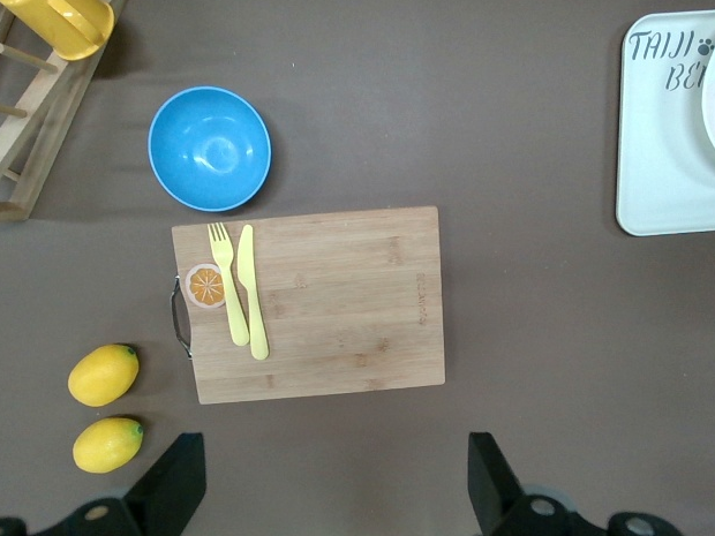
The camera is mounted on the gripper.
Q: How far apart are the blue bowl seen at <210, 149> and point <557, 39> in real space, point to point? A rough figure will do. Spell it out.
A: Forty-four centimetres
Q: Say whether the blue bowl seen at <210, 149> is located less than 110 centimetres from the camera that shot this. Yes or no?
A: Yes
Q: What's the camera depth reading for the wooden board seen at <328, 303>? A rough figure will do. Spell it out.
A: Fifty-seven centimetres
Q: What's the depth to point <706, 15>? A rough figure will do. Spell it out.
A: Fifty-three centimetres
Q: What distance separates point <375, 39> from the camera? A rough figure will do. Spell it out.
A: Fifty-three centimetres
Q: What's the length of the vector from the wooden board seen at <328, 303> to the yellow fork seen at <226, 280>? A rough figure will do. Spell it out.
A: Thirteen centimetres
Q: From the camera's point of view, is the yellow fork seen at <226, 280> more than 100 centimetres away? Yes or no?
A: No
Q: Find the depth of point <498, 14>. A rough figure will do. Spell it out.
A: Fifty-three centimetres
